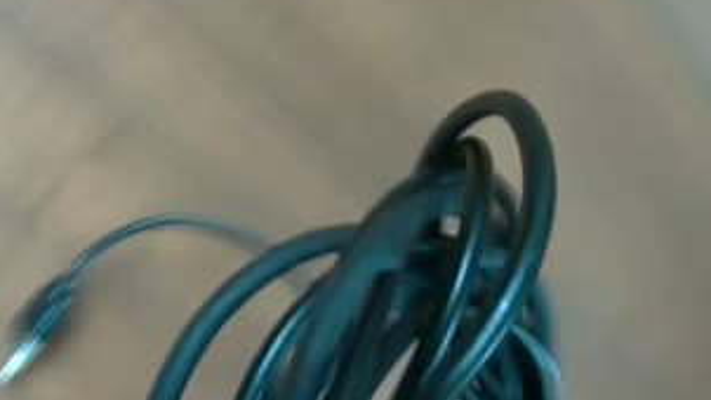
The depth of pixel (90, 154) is 10.0 inches.
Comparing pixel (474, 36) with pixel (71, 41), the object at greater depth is pixel (474, 36).
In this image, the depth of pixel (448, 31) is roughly 14.7 inches.
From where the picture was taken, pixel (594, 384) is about 16.1 inches away.
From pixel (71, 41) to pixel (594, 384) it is 12.2 inches.
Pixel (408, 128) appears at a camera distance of 13.7 inches.
